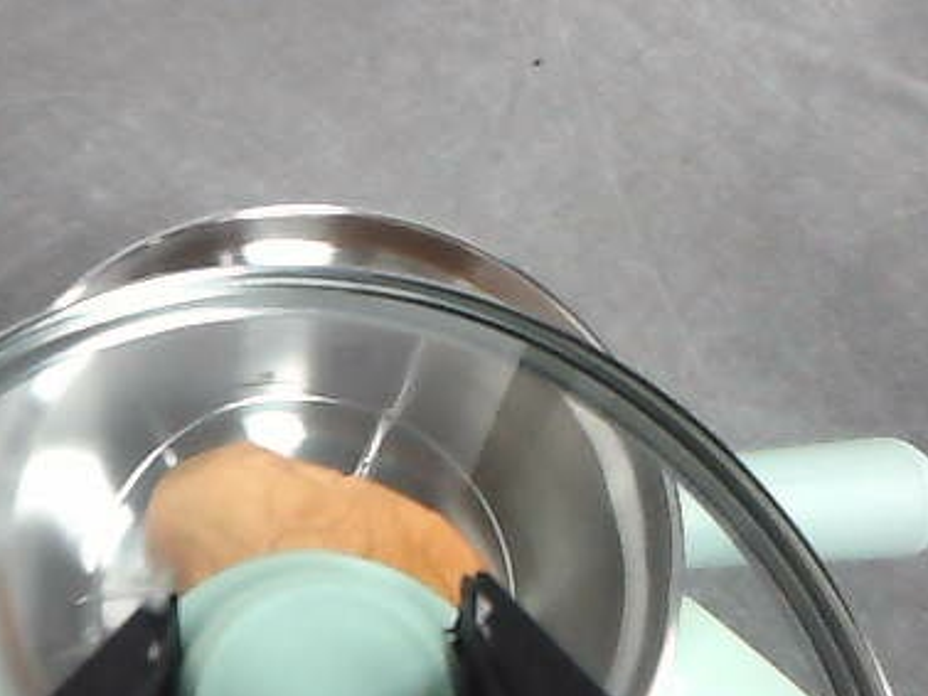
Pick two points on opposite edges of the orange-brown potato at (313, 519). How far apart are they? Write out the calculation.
Physical size ≈ 5.4 cm
Opposite edges: (146, 514), (453, 525)
Size in pixels = √((453 - 146)² + (525 - 514)²) = 307 px
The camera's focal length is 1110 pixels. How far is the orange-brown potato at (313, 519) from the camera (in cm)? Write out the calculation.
Distance from the camera = focal length × physical size / size in pixels = 1110 × 5.4 / 307 = 19.5 cm
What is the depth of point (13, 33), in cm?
49.7
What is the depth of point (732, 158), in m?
0.507
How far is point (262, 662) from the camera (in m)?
0.102
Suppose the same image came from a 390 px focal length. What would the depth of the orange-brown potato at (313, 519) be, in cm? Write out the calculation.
Distance from the camera = focal length × physical size / size in pixels = 390 × 5.4 / 307 = 6.9 cm
